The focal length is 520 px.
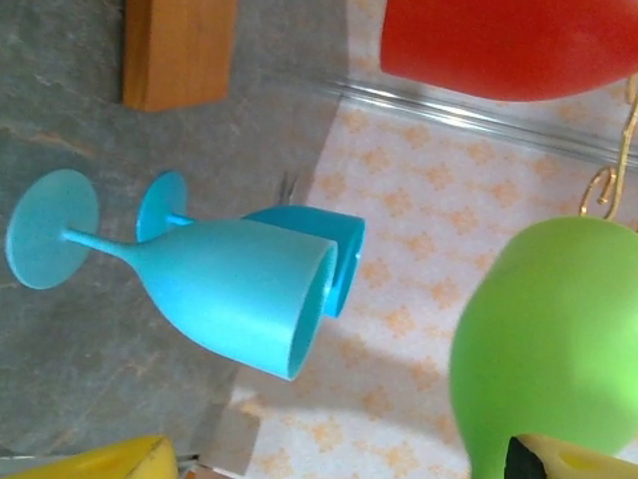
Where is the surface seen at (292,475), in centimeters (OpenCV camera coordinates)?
(-4.2, 37.3, 80.4)

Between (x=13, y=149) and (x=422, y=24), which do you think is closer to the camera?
(x=422, y=24)

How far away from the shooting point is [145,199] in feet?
1.35

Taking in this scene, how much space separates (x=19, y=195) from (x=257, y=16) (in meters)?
0.33

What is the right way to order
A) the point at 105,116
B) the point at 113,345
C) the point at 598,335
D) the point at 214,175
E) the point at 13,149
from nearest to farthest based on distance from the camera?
the point at 598,335 < the point at 13,149 < the point at 105,116 < the point at 113,345 < the point at 214,175

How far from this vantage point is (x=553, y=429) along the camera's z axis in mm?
159

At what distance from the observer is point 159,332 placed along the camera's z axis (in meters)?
0.50

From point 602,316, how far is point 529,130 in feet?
2.90

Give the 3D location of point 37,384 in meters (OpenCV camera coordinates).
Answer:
(-0.183, 0.095, 0.340)

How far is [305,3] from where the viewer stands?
65.3cm

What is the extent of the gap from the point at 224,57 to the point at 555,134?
73.5cm

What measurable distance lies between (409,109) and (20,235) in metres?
0.83

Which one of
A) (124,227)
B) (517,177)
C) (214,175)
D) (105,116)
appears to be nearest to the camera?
(105,116)

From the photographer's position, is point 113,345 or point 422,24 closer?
point 422,24

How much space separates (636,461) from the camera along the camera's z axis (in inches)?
30.38

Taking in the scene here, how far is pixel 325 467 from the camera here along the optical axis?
80.5cm

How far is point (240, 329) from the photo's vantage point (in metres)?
0.26

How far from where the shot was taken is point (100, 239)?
0.32 m

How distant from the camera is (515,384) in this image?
0.17 metres

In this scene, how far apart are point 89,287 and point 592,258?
32.0cm

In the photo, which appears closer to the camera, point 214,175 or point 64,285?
point 64,285

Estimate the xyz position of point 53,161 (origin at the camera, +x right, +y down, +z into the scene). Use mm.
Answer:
(-151, -44, 305)

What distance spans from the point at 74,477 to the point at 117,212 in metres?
0.33
